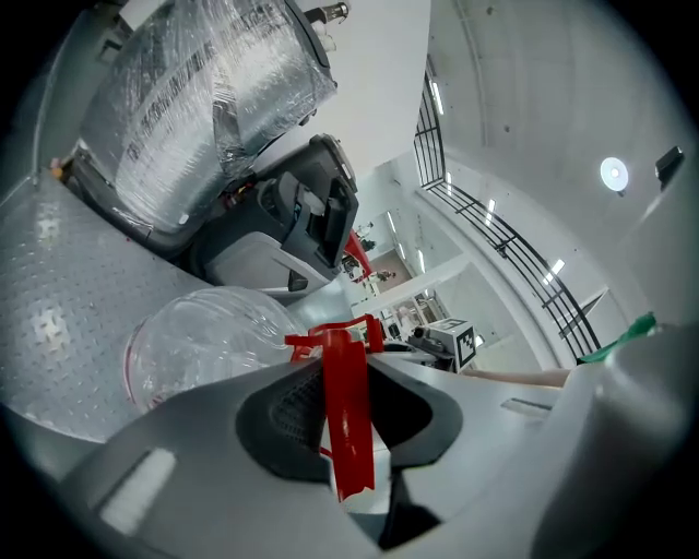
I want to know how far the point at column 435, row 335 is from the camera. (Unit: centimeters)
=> 24.6 cm
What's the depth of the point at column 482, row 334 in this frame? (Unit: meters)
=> 3.531 m
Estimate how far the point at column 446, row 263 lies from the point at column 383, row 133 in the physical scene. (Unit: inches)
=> 89.3 in
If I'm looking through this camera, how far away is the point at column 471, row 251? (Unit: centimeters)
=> 260.0 cm
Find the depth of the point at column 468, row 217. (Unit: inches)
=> 125.8 in
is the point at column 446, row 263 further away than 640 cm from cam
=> no
